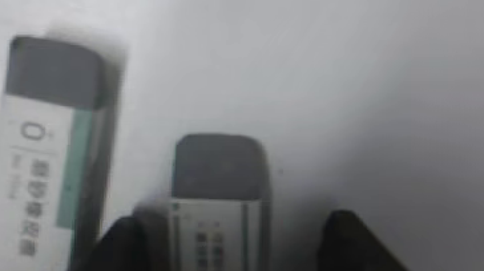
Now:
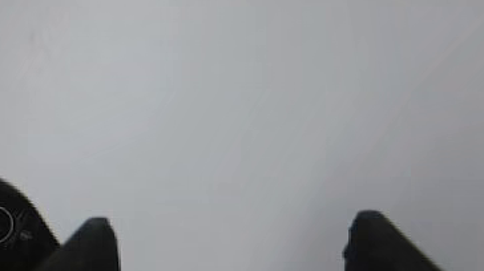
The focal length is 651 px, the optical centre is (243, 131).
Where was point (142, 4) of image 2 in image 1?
out of view
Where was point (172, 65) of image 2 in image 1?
out of view
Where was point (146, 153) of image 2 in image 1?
out of view
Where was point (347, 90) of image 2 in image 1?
out of view
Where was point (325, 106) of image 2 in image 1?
out of view
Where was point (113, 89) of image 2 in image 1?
out of view
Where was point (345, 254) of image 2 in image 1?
on the gripper
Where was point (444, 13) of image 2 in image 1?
out of view
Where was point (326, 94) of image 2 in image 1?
out of view
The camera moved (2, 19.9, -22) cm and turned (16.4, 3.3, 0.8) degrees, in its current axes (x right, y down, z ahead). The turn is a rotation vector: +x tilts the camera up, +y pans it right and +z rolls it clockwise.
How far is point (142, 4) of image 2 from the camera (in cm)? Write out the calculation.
Same point in image 1: out of view, so can't triangulate
Depth by eye ≈ 32.2 cm
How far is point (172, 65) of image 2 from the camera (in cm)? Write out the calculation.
Same point in image 1: out of view, so can't triangulate
Depth by eye ≈ 32.2 cm
